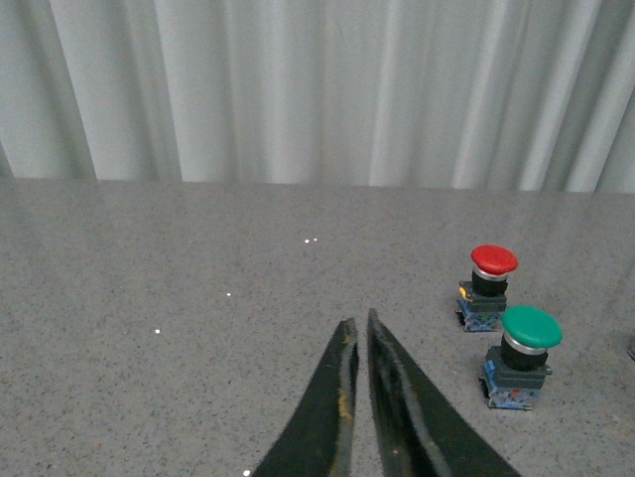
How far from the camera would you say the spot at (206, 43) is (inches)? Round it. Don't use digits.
twenty-three inches

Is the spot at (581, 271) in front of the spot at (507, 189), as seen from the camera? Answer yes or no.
yes

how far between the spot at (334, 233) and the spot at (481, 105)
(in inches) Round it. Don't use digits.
twelve inches

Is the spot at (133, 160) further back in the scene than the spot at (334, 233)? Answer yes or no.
yes

